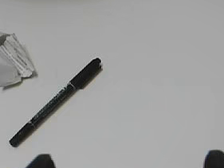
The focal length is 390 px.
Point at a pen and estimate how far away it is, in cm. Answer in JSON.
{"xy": [56, 101], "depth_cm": 41.0}
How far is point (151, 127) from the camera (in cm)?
40.1
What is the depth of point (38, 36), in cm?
48.0
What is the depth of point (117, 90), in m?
0.43
